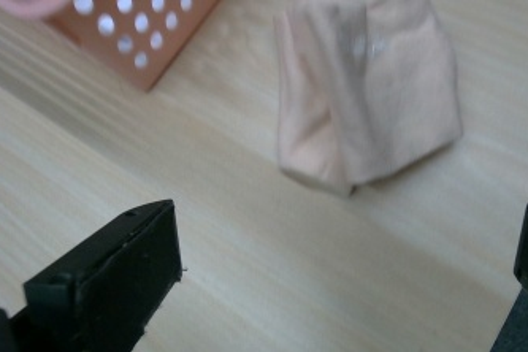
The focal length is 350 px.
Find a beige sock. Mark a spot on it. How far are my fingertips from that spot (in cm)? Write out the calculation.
Where the fingertips would meet: at (342, 210), depth ≈ 11.2 cm
Beige sock: at (368, 116), depth ≈ 18.5 cm
Ahead = object depth - fingertip depth = 18.5 - 11.2 = 7.3 cm
Right of the fingertips ≈ 2.0 cm
Down from the fingertips ≈ -4.6 cm
Straight-line distance = √(ahead² + right² + down²) = √(7.3² + 2.0² + (-4.6)²) = 8.9 cm
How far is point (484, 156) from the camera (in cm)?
19.0
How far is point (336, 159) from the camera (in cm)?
19.8
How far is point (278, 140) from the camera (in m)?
0.205
